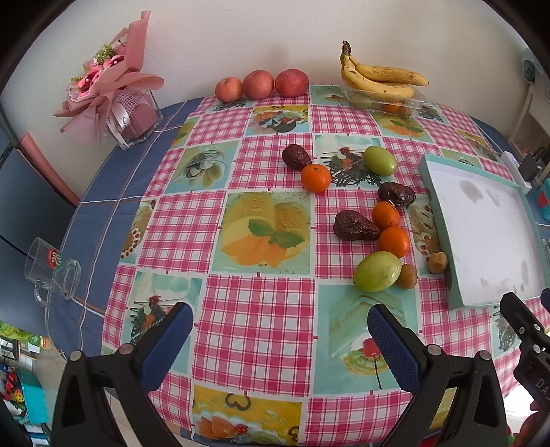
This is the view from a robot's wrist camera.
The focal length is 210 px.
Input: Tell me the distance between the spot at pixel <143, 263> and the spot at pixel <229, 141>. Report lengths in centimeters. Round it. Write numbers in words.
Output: Twenty-five centimetres
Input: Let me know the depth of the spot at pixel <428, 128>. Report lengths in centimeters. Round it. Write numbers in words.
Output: Thirty-one centimetres
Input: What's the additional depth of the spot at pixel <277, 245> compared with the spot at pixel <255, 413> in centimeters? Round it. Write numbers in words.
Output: Eight centimetres
